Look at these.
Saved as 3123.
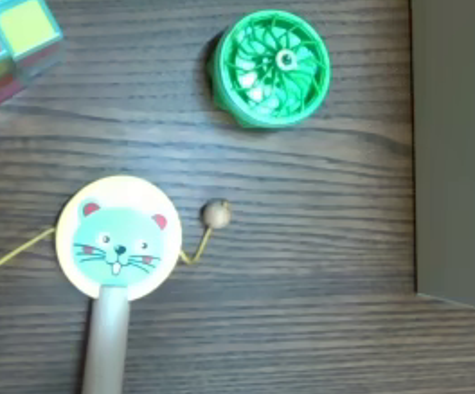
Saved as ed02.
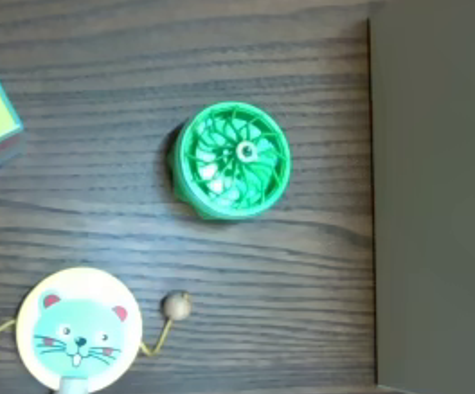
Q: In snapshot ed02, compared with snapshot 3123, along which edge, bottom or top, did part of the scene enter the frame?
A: top
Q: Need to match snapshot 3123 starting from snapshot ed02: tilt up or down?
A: down
